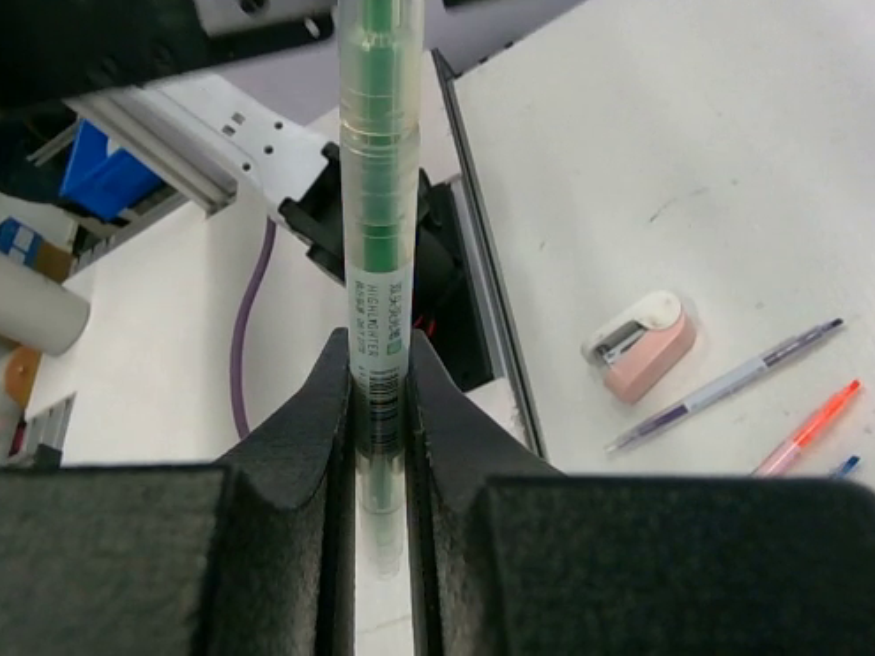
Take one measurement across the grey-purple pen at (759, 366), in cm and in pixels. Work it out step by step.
True span ≈ 14.2 cm
Opposite edges: (609, 448), (842, 322)
Apparent span = √((842 − 609)² + (448 − 322)²) = 265 px
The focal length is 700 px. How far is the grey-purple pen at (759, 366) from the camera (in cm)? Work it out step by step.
Depth = focal length × true span / apparent span = 700 × 14.2 / 265 = 37.5 cm
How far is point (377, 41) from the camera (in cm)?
7.7
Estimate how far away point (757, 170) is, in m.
0.445
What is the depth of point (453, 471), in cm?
7.4
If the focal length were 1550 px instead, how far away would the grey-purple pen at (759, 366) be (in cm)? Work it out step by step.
Depth = focal length × true span / apparent span = 1550 × 14.2 / 265 = 83.1 cm
